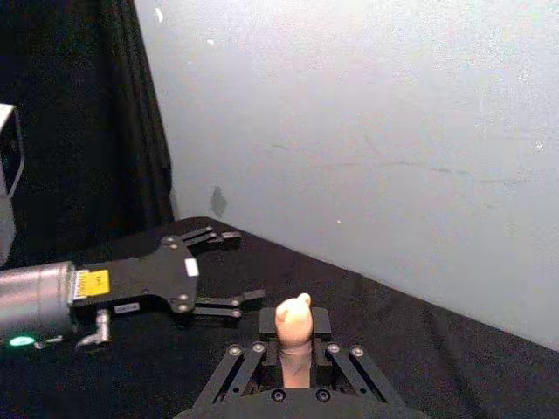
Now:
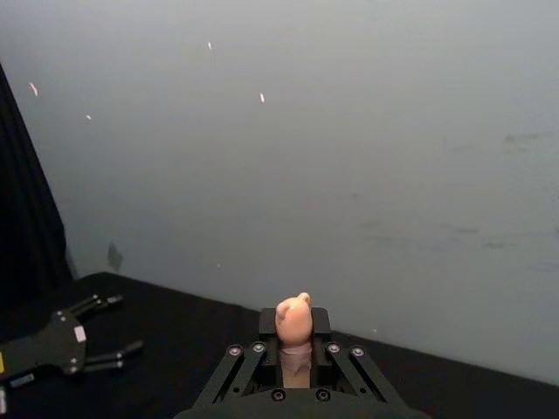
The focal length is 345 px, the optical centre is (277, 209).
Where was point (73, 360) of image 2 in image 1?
[183, 297]
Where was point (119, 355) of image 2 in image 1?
[235, 302]
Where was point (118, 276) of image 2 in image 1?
[220, 222]
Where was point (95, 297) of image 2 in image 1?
[209, 229]
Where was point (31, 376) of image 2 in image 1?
[136, 305]
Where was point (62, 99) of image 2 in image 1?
[185, 22]
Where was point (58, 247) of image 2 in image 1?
[165, 185]
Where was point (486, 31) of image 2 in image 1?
out of view
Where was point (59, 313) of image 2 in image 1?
[170, 240]
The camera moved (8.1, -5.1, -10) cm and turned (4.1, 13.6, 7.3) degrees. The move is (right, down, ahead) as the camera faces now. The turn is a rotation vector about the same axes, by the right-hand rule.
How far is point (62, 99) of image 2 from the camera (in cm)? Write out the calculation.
Match in image 1: (185, 22)
Lens distortion: small
Without the rotation = (185, 22) rotated by (-4.1, -13.6, -7.3) degrees = (71, 54)
Shift in y = 54 - 99 = -45 px
Pixels from centre = 54 - 209 = -155 px
Depth = (focal length * move down - pixels from centre * move ahead) / shift = (345 * (-5.1) - (-155) * (-10)) / (-45) = (-1759.5 - 1550) / (-45) = -3309.5 / (-45) = 73.5 cm
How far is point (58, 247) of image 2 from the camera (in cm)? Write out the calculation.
Match in image 1: (165, 185)
Lens distortion: small
Without the rotation = (165, 185) rotated by (-4.1, -13.6, -7.3) degrees = (64, 230)
Shift in y = 230 - 247 = -17 px
Pixels from centre = 230 - 209 = 21 px
Depth = (focal length * move down - pixels from centre * move ahead) / shift = (345 * (-5.1) - 21 * (-10)) / (-17) = (-1759.5 - (-210)) / (-17) = -1549.5 / (-17) = 91.1 cm
